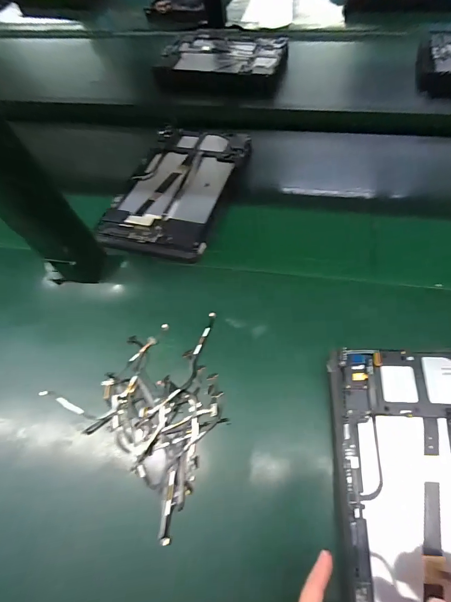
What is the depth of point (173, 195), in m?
0.46
